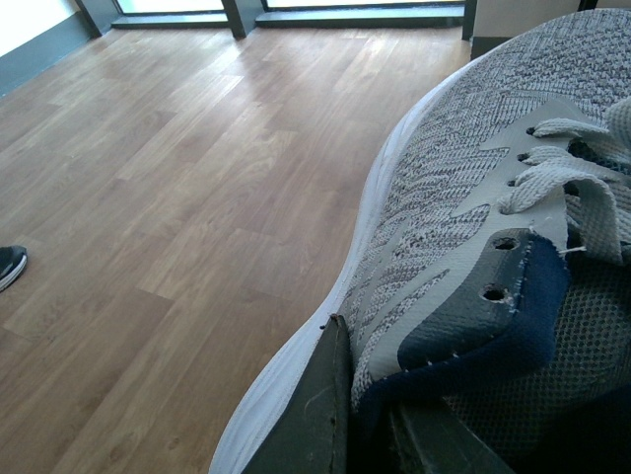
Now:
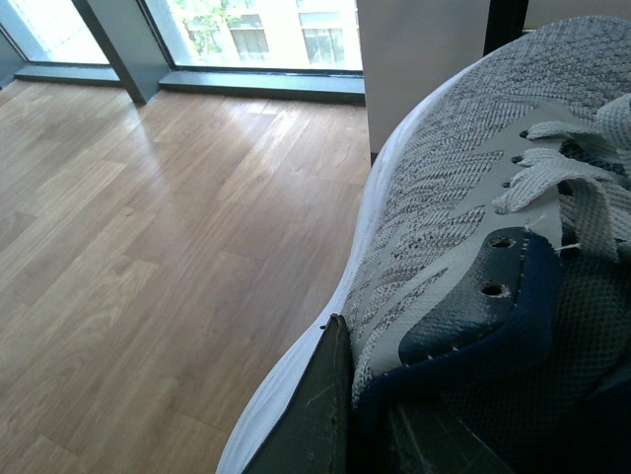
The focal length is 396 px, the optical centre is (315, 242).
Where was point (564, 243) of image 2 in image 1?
on the gripper
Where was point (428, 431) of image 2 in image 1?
on the gripper
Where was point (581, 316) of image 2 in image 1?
on the gripper
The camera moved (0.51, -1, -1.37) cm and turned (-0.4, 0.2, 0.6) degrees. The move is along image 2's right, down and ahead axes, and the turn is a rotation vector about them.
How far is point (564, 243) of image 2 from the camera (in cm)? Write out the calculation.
In image 1: it moves with the camera, so can't triangulate
Depth ≈ 8.4 cm
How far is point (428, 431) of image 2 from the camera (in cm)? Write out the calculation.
In image 1: it moves with the camera, so can't triangulate
Depth ≈ 6.3 cm
